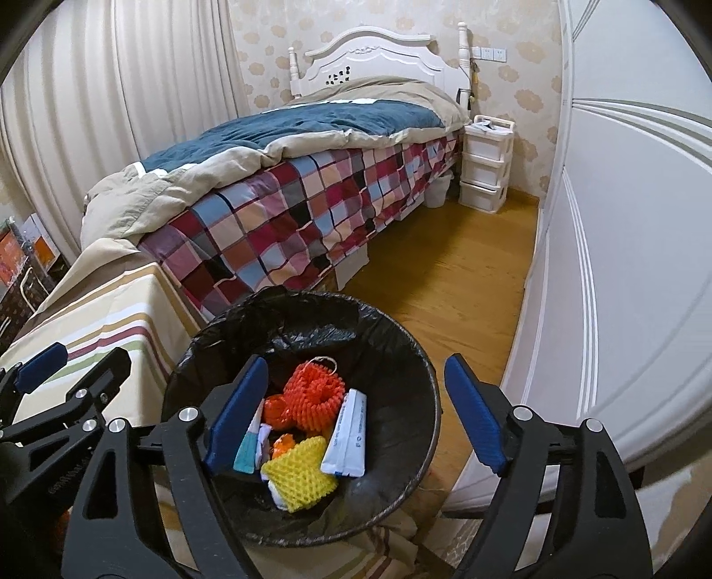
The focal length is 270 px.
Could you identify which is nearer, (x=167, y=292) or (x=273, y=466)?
(x=273, y=466)

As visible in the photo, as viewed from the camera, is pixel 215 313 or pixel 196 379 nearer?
pixel 196 379

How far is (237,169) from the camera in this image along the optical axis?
49.1cm

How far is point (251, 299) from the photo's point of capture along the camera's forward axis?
304 millimetres

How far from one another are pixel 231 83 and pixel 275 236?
213.5 cm

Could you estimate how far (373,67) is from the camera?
5.046ft

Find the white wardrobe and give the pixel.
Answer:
(623,267)

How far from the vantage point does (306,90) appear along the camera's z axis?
1.955 metres

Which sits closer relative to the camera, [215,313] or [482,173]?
[215,313]

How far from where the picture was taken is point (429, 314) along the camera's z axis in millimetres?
1014

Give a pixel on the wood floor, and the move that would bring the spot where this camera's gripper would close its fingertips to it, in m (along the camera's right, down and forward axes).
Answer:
(450, 285), offset (0.391, -0.044, 0.984)

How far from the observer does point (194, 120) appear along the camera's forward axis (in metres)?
1.590

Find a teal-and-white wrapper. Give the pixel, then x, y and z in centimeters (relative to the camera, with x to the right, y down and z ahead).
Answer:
[247, 450], at (-12.2, 18.1, 24.8)

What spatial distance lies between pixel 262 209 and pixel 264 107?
226.2cm

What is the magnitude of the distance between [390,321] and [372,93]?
5.299ft

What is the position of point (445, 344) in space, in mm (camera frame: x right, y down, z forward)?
(306, 198, 906)

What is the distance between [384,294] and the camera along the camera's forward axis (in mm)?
1110

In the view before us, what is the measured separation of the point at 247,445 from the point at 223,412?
242 mm

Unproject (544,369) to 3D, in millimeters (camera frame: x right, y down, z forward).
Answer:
(314, 137, 367)

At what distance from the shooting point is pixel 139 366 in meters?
0.170
